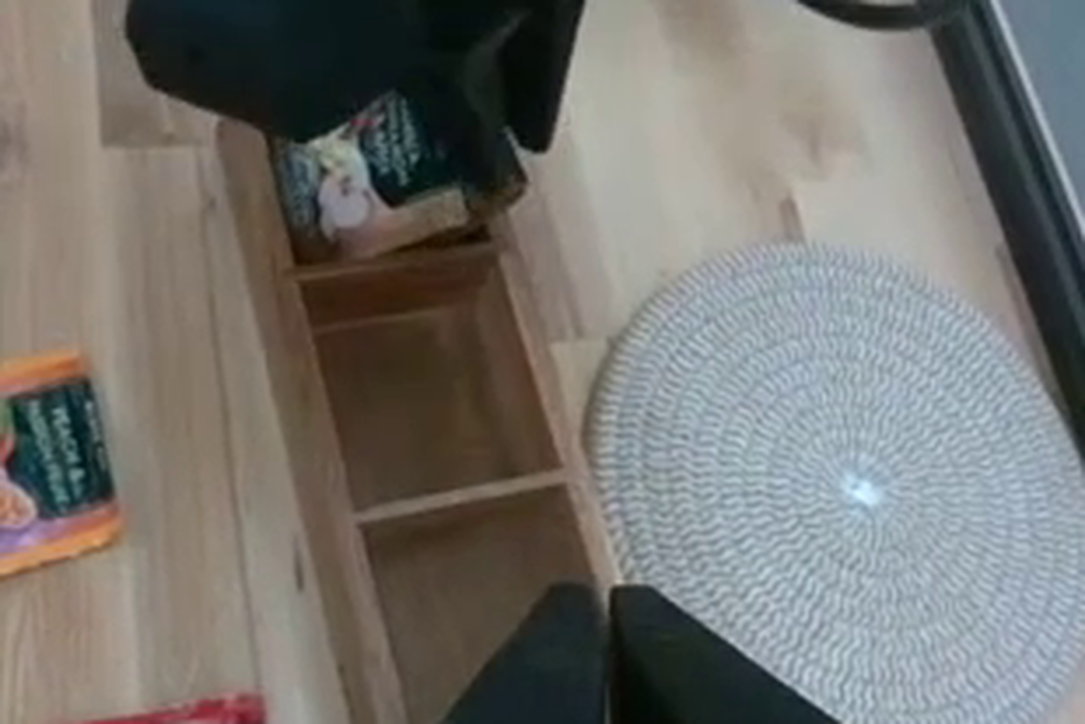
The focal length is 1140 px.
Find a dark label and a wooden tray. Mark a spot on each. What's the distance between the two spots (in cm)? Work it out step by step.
Dark label: at (57, 466), depth ≈ 34.4 cm
Wooden tray: at (400, 459), depth ≈ 36.7 cm
Offset in the image plane ≈ 10.2 cm
Depth offset = 36.7 - 34.4 = 2.3 cm
Straight-line distance = √(offset in the image plane² + depth offset²) = √(10.2² + 2.3²) = 10.5 cm
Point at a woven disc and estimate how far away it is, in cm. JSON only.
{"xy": [845, 491], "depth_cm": 40.1}
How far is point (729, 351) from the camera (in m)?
0.411
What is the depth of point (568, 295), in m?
0.413
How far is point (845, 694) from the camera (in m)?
0.372
